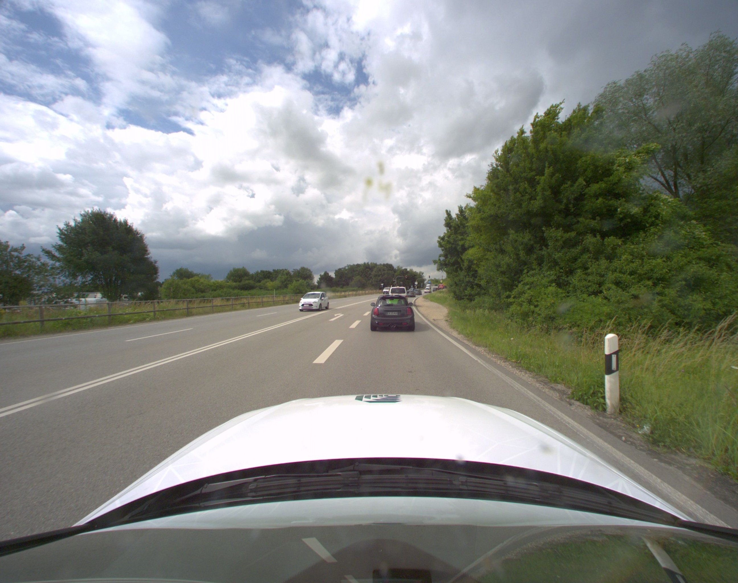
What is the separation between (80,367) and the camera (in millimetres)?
5917

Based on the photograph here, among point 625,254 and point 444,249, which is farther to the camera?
point 444,249

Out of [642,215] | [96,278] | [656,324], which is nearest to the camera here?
[656,324]

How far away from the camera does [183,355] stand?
7005 millimetres

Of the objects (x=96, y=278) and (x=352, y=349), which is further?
(x=96, y=278)

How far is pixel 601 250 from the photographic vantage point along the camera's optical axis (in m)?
9.39

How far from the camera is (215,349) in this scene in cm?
750

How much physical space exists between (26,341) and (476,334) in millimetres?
15204

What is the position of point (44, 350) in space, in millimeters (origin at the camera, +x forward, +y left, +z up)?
(7939, 9476, -1718)

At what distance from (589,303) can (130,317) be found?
21149mm

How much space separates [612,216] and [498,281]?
4406 millimetres

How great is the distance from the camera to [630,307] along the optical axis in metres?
7.39

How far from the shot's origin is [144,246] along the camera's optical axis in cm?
3954

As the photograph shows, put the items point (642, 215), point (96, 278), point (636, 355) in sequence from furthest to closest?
point (96, 278)
point (642, 215)
point (636, 355)

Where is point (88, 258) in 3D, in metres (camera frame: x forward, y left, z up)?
(32.77, 33.86, 3.66)

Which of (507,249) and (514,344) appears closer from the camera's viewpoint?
(514,344)

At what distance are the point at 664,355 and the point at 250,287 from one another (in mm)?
73383

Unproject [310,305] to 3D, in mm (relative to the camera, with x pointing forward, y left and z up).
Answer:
(22781, 5246, -1229)

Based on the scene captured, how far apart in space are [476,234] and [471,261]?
275cm

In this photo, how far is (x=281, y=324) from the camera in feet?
44.5

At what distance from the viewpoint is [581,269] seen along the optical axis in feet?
32.1

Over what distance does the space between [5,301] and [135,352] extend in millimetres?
19392

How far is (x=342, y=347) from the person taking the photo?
758 cm
